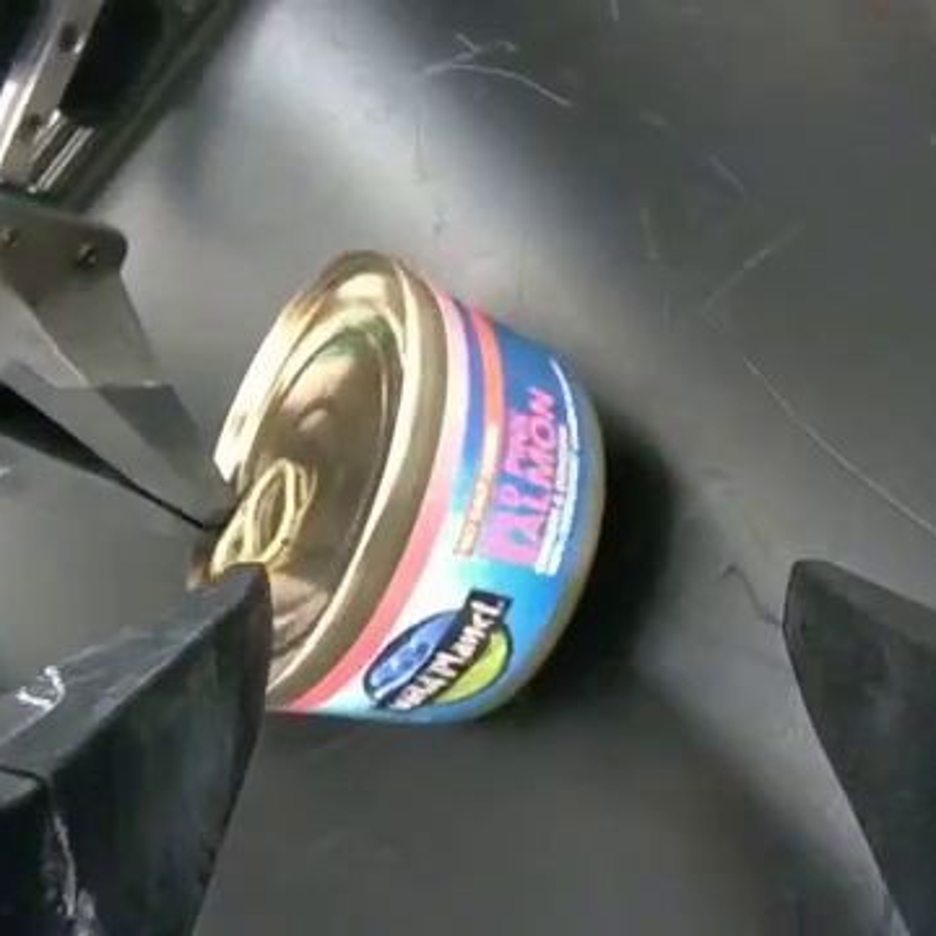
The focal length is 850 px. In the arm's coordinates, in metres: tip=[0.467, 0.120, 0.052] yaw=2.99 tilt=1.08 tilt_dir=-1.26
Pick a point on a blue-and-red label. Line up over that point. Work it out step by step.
Blue-and-red label: at (458, 635)
Going straight down, the gripper lands at: (730, 697)
Gap right in the picture ≈ -0.031 m
Gap up in the picture ≈ 0.008 m
Picture right, in the arm's axes = (cos(yaw), sin(yaw)) = (cos(2.99), sin(2.99)) = (-0.989, 0.151)
Picture up, in the arm's axes = (-sin(yaw), cos(yaw)) = (-0.151, -0.989)
Move = gap right × picture right + gap up × picture up = -0.031 × (-0.989, 0.151) + 0.008 × (-0.151, -0.989) = (0.029, -0.013) m
Goal = tip + move = (0.467, 0.120) + (0.029, -0.013) = (0.496, 0.107) m
Length of the move = √(0.029² + (-0.013)²) = 0.032 m
Lined up before moving (within 0.02 m)? 0.032 ≥ 0.02, so no
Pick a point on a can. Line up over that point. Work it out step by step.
Can: at (412, 458)
Going straight down, the gripper lands at: (730, 697)
Gap right in the picture ≈ -0.021 m
Gap up in the picture ≈ 0.029 m
Picture right, in the arm's axes = (cos(yaw), sin(yaw)) = (cos(2.99), sin(2.99)) = (-0.989, 0.151)
Picture up, in the arm's axes = (-sin(yaw), cos(yaw)) = (-0.151, -0.989)
Move = gap right × picture right + gap up × picture up = -0.021 × (-0.989, 0.151) + 0.029 × (-0.151, -0.989) = (0.016, -0.032) m
Goal = tip + move = (0.467, 0.120) + (0.016, -0.032) = (0.483, 0.088) m
Length of the move = √(0.016² + (-0.032)²) = 0.036 m
Lined up before moving (within 0.02 m)? 0.036 ≥ 0.02, so no
